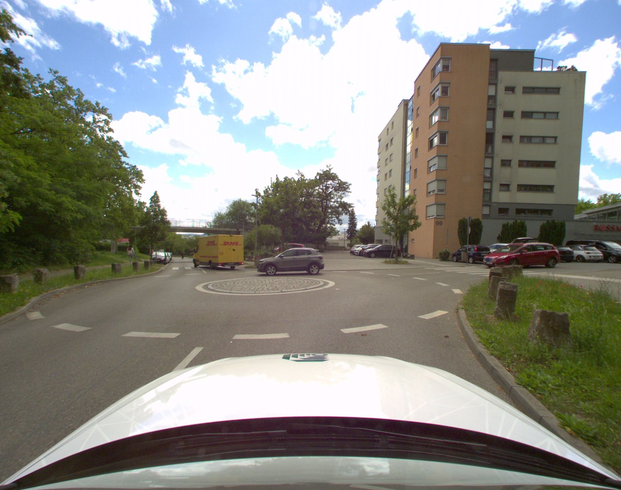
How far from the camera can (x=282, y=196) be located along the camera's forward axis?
27.4 meters

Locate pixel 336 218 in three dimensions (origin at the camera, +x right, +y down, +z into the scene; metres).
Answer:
(4.64, -4.65, 50.59)

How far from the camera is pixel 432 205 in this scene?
33475 mm

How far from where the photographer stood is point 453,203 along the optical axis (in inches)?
1270

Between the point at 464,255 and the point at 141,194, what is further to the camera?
the point at 141,194

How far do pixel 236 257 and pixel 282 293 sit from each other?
12.6 metres

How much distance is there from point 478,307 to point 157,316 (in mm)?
7398

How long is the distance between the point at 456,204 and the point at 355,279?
24.4m

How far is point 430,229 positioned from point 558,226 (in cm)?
1155

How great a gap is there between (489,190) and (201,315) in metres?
35.9

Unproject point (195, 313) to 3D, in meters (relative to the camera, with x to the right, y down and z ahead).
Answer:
(-2.73, 1.61, 6.48)

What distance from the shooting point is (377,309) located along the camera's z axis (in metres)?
6.95

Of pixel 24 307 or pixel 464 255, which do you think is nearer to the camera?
pixel 24 307

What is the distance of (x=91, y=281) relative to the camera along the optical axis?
39.1 ft

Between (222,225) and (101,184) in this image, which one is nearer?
(101,184)

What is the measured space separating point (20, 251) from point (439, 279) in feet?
67.4

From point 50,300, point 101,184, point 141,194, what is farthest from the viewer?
point 141,194

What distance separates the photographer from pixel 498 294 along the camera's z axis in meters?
5.59

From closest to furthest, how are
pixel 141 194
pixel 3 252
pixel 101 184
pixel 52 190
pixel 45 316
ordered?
1. pixel 45 316
2. pixel 3 252
3. pixel 52 190
4. pixel 101 184
5. pixel 141 194

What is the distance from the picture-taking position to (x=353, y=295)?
9.00m

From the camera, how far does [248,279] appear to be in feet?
46.0

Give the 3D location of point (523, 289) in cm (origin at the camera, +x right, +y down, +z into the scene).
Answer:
(590, 124, 790)

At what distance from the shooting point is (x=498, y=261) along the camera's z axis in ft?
60.2
